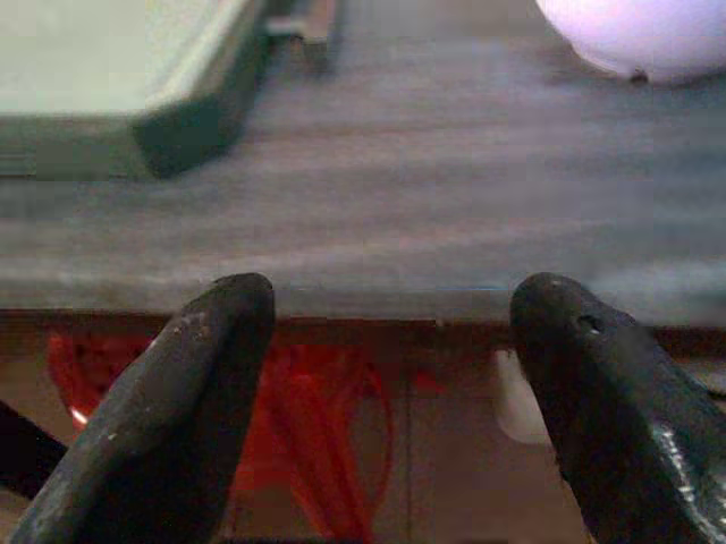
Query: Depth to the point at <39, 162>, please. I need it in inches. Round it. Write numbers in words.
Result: Six inches
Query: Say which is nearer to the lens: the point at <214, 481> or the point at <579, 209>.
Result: The point at <214, 481>
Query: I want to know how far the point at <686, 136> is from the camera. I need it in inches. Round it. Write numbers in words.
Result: Seven inches
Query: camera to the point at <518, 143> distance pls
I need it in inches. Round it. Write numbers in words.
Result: Seven inches
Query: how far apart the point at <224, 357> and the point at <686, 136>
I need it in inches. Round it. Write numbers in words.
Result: Seven inches
